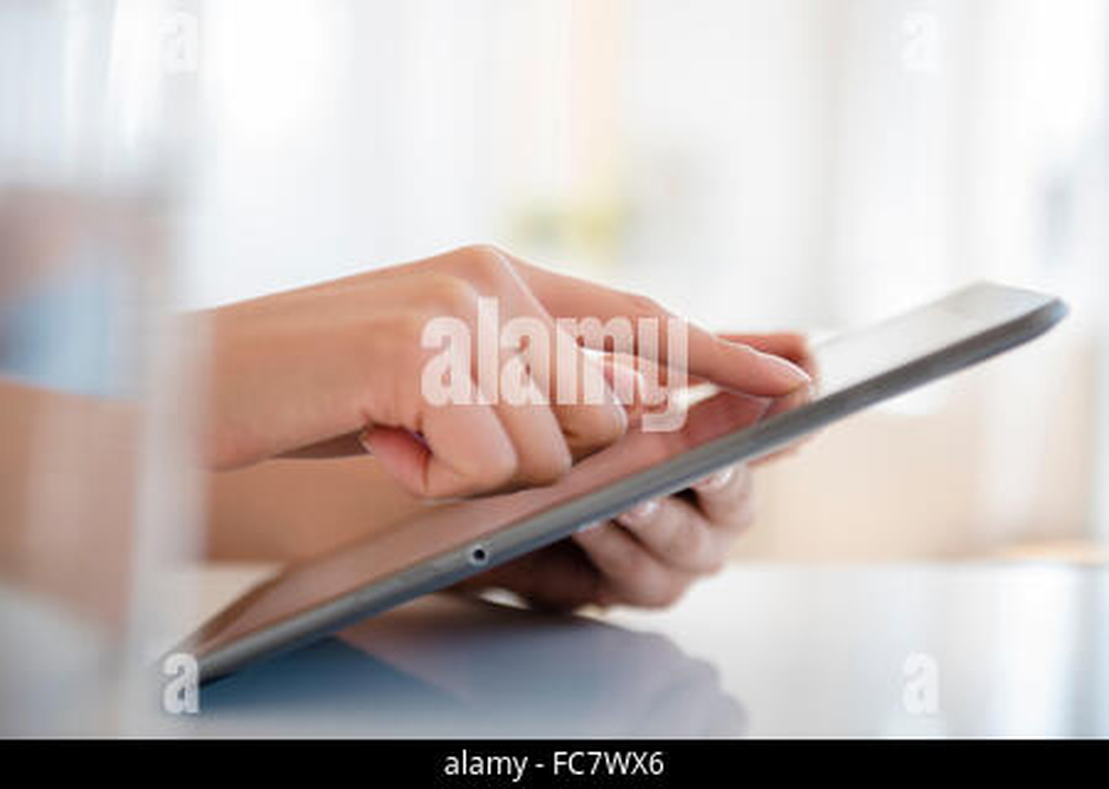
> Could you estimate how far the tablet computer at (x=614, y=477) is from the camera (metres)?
0.391 metres
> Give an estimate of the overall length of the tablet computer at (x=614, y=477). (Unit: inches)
9.1 inches
